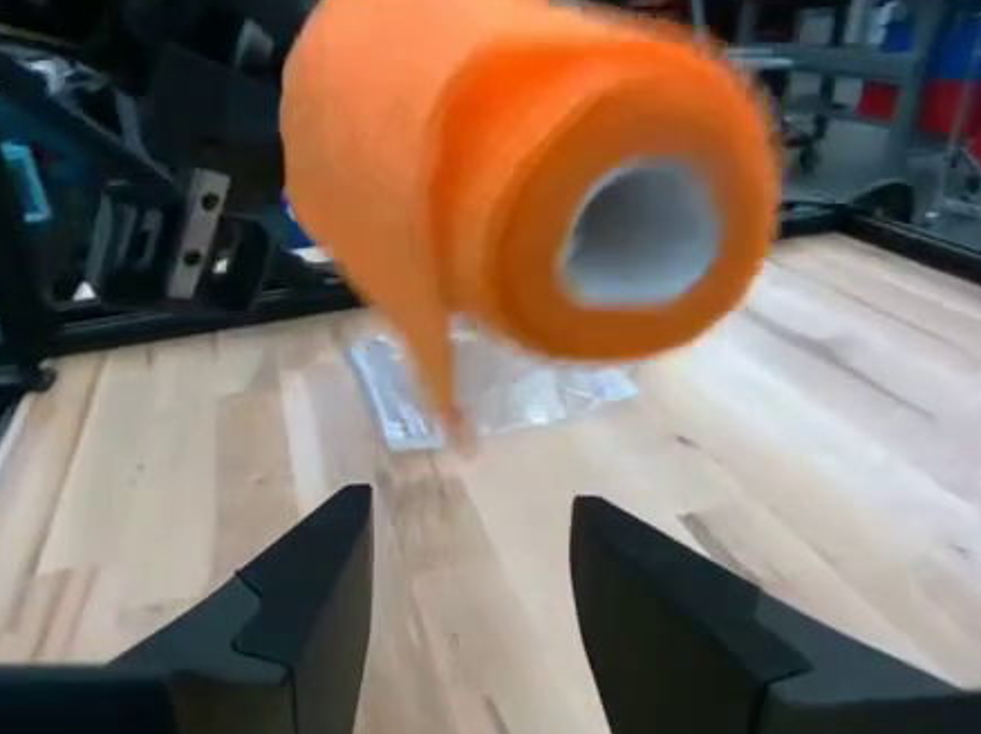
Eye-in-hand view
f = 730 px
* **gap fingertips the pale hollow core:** 46 mm.
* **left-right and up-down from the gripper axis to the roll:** Right 2 mm, up 53 mm.
